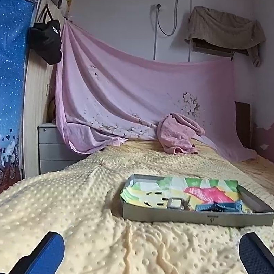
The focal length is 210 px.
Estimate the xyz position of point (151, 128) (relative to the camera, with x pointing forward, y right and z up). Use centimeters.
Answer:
(161.7, 11.2, 6.3)

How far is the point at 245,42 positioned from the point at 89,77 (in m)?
1.54

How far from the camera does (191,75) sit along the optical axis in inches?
75.41

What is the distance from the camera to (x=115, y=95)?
1771mm

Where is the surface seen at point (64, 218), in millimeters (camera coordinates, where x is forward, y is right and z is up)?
(340, -131, -139)

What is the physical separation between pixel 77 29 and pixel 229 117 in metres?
1.70

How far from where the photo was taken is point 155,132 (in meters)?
1.59

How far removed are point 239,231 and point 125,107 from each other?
4.840ft

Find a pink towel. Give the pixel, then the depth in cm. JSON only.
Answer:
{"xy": [179, 134], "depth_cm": 144.7}

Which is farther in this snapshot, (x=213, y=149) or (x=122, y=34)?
(x=122, y=34)

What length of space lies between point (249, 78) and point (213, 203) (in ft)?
6.31

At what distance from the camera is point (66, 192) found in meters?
0.45

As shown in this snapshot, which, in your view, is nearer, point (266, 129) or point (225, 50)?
point (266, 129)

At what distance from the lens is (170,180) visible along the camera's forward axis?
61.7 centimetres

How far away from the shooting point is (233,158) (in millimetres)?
1552

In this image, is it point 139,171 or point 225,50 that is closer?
point 139,171

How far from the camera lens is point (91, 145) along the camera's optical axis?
1474 mm

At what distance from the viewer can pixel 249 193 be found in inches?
20.82

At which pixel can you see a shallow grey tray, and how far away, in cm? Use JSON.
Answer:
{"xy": [199, 218], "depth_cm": 37.5}
